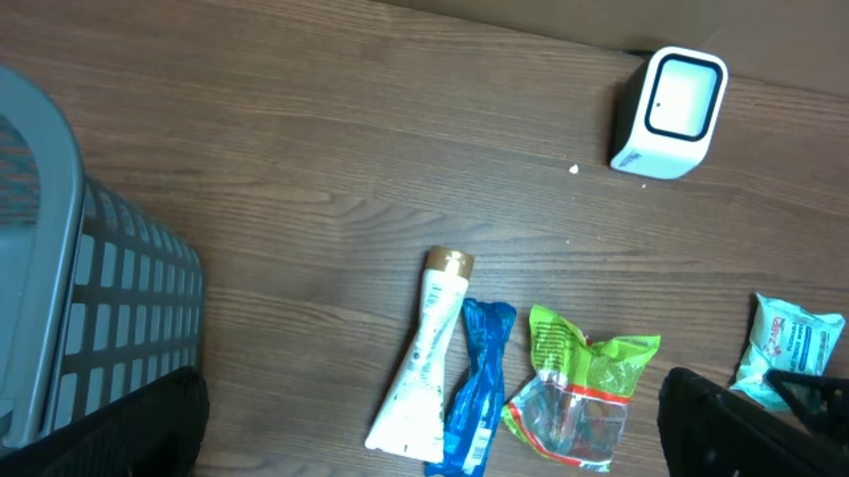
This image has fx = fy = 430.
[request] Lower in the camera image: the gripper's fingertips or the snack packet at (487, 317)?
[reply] The gripper's fingertips are lower in the camera image.
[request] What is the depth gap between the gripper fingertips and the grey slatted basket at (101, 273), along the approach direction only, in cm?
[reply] 14 cm.
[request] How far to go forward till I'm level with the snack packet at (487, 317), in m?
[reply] 0.30 m ahead.
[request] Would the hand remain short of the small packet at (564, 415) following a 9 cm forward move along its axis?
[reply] Yes.
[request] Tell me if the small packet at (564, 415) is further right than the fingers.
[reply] Yes.
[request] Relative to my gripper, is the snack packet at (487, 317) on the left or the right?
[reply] For the snack packet at (487, 317), it's right.
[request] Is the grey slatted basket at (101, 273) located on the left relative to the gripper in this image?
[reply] Yes.
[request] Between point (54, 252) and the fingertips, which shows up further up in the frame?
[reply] In the frame, point (54, 252) appears further up.
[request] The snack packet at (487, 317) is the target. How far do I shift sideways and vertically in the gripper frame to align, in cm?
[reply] To center the snack packet at (487, 317) on the tool axis, the gripper moves 6 cm to the right and 20 cm down.
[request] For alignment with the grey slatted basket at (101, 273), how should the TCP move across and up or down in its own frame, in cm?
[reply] It's 19 cm to the left and 5 cm down.
